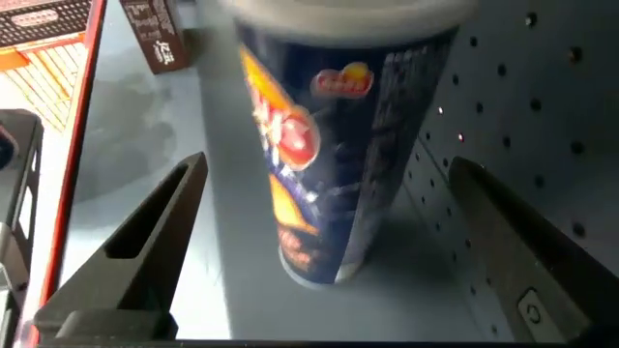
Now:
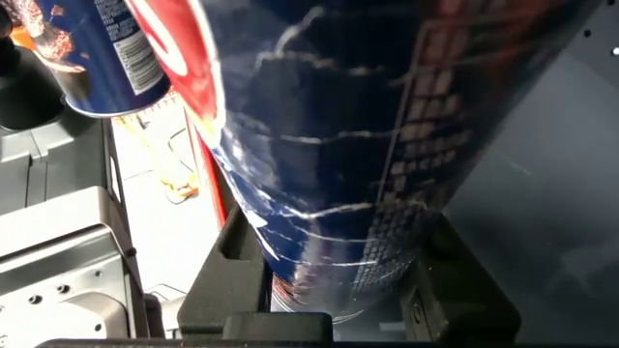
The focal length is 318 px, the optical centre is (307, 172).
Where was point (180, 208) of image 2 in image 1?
hidden
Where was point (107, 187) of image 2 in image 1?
[12, 223]
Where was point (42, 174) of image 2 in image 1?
out of view
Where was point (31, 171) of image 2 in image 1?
out of view
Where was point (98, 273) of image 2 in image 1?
out of view
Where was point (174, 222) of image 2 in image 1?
hidden
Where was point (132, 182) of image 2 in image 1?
hidden
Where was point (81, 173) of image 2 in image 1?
out of view
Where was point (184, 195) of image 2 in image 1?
hidden
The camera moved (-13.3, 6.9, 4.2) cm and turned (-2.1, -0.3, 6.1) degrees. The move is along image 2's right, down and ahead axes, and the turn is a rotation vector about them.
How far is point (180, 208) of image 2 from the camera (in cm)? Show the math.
In image 1: hidden, so can't triangulate
Depth ~ 128.4 cm
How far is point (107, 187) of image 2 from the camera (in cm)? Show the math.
In image 1: (12, 223)
Lens distortion: small
With the camera's turn undone = (12, 223) rotated by (2.1, 0.3, -6.1) degrees = (23, 241)
Disparity in x = 23 - 107 = -84 px
Pixels from centre = 23 - 307 = -284 px
Depth = (focal length * move right - pixels from centre * move ahead) / disparity = (318 * (-13.3) - (-284) * 4.2) / (-84) = (-4229.4 - (-1192.8)) / (-84) = -3036.6 / (-84) = 36.1 cm
